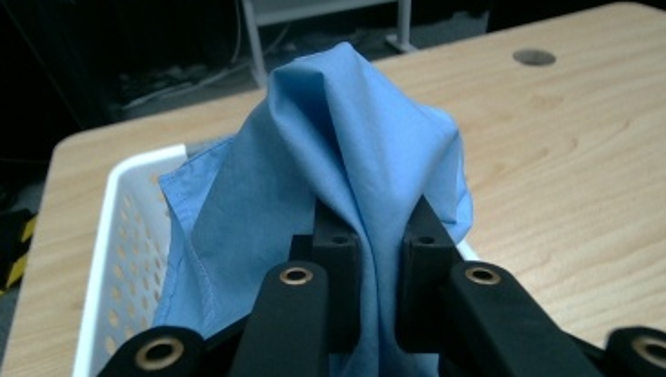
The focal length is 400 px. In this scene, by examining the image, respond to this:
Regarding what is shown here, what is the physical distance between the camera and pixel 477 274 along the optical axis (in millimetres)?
72

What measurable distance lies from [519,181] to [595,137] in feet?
0.33

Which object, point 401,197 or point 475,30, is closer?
point 401,197

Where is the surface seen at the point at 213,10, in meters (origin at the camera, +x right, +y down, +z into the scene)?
(-0.524, -0.784, 1.733)

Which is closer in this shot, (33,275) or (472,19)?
(33,275)

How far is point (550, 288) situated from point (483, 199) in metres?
0.09

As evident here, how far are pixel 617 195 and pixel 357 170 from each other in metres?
0.30

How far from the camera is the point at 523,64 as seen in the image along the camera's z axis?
47.2cm

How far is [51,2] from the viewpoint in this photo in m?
1.02

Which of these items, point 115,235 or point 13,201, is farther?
point 13,201

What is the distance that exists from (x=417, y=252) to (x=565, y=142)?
342 millimetres

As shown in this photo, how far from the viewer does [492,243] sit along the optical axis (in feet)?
0.91

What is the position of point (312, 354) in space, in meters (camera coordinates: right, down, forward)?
(-0.003, 0.022, 0.053)

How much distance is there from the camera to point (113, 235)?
20.5 cm

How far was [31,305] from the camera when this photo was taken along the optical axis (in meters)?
0.26

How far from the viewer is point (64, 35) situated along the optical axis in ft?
3.45

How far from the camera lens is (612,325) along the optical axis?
0.23 metres
